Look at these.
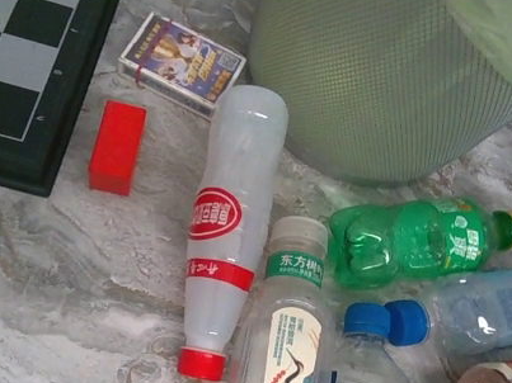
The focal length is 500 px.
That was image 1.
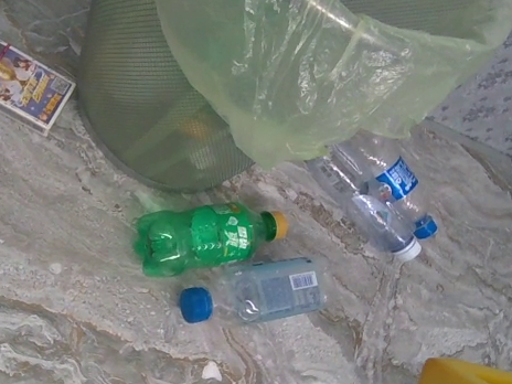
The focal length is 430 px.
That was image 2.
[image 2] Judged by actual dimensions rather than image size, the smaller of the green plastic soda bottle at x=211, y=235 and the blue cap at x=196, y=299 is the blue cap.
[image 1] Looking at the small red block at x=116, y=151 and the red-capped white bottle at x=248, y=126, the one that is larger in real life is the red-capped white bottle.
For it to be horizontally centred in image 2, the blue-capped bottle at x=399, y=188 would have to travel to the left.
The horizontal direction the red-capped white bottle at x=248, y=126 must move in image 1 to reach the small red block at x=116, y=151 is left.
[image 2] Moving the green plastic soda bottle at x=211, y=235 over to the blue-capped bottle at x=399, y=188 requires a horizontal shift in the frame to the right.
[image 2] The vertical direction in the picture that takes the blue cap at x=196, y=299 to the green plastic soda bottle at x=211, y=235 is up.
